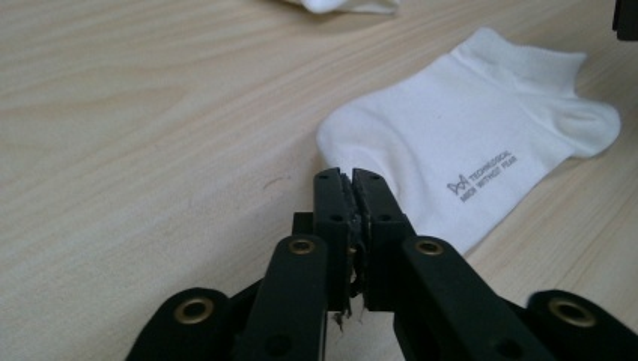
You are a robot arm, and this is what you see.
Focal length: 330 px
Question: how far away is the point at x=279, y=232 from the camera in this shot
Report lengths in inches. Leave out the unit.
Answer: 4.9

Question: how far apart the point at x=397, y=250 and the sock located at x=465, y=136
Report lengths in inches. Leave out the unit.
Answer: 4.5

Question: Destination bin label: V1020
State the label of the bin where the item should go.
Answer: The item should go in the bin labelled V1020.

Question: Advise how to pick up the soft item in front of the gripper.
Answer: Pinch a fold of the fabric gently.

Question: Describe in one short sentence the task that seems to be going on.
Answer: The gripper seems to be handling white socks on a table.

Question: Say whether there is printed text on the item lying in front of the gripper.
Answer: Yes, there is grey printing.

